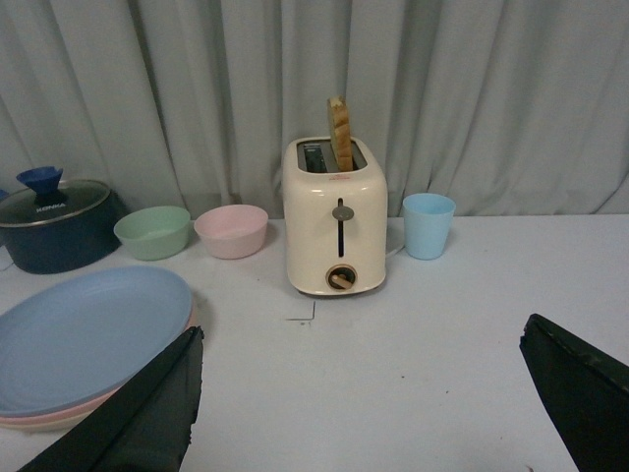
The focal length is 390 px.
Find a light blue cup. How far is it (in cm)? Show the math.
Position in the image: (427, 223)
Endpoints: (429, 193), (429, 259)
Apparent span = 259 - 193 = 66 px
Actual span ≈ 10.4 cm
Depth = focal length · actual span / apparent span = 390 · 10.4 / 66 = 61.5 cm
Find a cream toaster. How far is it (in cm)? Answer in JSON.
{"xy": [335, 210], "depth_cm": 43.7}
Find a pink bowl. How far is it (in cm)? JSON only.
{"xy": [237, 221], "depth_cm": 67.1}
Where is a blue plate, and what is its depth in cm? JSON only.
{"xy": [80, 338], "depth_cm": 45.9}
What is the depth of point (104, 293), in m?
0.522
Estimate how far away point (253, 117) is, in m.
0.594
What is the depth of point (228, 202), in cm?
68.7
